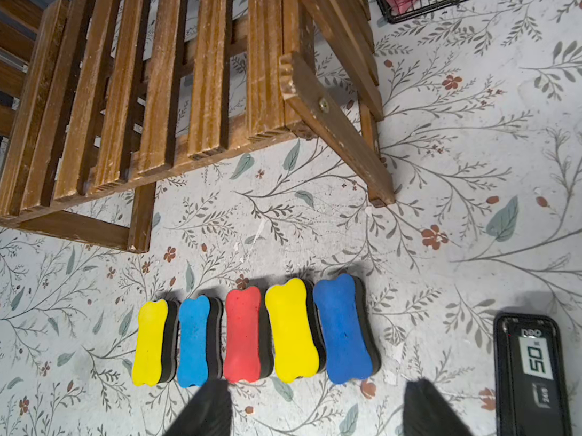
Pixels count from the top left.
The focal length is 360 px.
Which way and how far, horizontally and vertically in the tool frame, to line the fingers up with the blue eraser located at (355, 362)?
right by 2.4 centimetres, down by 12.8 centimetres
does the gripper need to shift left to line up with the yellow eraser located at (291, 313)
yes
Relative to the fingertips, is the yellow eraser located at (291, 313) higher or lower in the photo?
higher
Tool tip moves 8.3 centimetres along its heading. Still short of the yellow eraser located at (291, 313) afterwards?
yes
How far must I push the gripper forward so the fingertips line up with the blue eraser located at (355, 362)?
11.7 centimetres
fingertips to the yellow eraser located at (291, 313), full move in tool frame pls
left by 2.5 centimetres, down by 12.4 centimetres, forward by 15.8 centimetres
